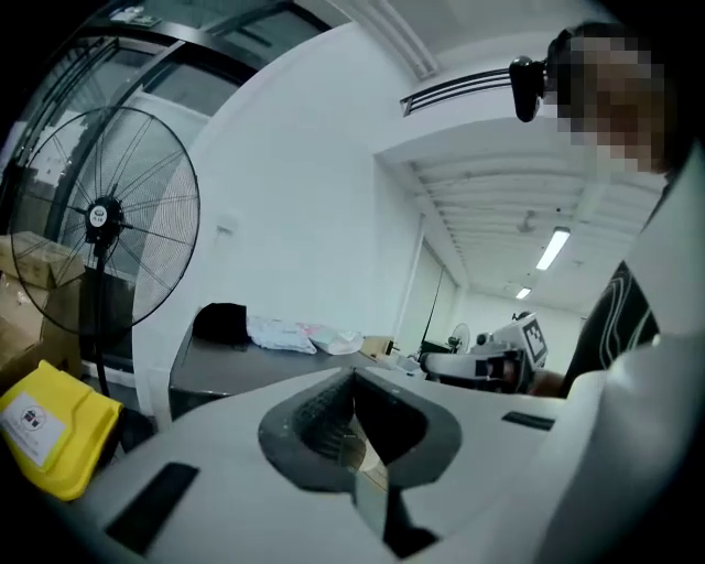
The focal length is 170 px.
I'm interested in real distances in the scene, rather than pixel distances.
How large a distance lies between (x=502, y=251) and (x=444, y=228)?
1.294 m

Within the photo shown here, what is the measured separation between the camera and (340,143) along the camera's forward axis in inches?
45.30

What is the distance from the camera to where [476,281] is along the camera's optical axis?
4.557 m

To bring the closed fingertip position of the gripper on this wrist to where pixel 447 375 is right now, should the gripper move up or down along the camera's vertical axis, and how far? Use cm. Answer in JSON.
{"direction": "down", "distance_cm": 5.7}

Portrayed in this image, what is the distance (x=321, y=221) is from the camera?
1174mm

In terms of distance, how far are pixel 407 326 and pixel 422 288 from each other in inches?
29.47

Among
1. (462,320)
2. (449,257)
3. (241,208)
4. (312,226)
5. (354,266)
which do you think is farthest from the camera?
(462,320)

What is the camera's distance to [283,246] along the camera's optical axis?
101.7 cm

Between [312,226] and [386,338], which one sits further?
[386,338]

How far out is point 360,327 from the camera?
5.391 ft

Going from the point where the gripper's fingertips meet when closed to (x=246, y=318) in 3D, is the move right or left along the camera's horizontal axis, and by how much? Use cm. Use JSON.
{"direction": "left", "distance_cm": 40.6}

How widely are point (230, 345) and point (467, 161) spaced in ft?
7.639

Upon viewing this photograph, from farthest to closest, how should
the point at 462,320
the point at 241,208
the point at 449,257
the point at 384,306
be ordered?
the point at 462,320 > the point at 449,257 > the point at 384,306 > the point at 241,208

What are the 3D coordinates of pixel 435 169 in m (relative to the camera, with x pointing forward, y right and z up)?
(1.620, 0.970, 1.352)

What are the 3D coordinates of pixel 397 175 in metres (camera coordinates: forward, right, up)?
(1.689, 0.502, 1.242)

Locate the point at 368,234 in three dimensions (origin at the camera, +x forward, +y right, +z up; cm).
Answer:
(152.3, 14.1, 46.4)

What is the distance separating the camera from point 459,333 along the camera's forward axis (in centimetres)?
292.4

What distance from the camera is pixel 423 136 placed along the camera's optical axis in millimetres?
1058

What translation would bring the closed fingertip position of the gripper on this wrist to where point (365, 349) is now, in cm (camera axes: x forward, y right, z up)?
(160.1, 11.7, -66.3)

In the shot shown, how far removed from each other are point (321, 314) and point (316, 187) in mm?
966

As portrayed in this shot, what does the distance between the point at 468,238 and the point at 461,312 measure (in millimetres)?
2742

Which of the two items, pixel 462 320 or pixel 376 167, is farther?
pixel 462 320

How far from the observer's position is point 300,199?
3.394ft

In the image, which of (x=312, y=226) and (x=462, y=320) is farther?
(x=462, y=320)

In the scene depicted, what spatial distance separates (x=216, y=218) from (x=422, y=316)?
3.249 m

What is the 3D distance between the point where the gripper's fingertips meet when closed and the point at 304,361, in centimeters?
40.1

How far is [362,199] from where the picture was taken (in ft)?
4.653
